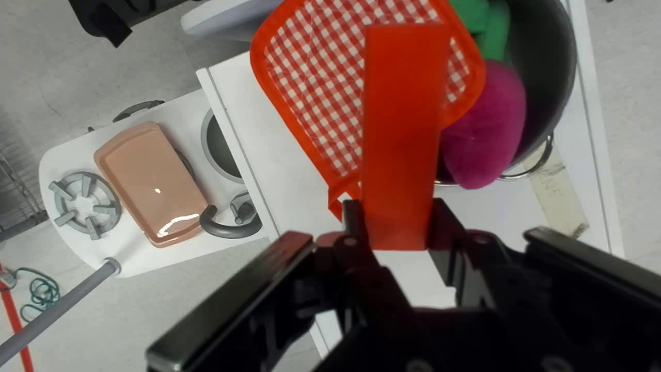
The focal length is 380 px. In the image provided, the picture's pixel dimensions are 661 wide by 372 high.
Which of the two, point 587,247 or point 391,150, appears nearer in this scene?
point 587,247

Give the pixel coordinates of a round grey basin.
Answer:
(220,150)

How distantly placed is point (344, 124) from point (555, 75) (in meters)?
0.116

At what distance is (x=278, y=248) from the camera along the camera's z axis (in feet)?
0.400

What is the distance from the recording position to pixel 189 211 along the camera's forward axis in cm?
70.8

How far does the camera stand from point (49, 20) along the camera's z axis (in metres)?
1.089

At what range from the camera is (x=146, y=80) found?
1.106 metres

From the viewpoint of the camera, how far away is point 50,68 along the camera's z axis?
113.0 centimetres

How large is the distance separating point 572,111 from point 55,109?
4.488 ft

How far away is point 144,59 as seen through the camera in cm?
109.1

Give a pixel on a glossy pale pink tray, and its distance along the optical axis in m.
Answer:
(149, 177), 0.695 m

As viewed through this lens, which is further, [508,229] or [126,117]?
[126,117]

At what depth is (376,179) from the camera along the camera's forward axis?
0.521ft

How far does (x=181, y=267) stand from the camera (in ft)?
4.291

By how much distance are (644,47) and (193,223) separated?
3.727 ft

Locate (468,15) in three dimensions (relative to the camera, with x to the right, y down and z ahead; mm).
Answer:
(78, -96, 214)

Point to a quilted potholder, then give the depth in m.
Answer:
(320, 82), 0.211 m

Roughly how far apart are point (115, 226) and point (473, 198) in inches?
28.28

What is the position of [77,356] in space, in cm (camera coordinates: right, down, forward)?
(-98.3, 66.4, 147.8)

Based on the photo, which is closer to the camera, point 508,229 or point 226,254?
point 508,229
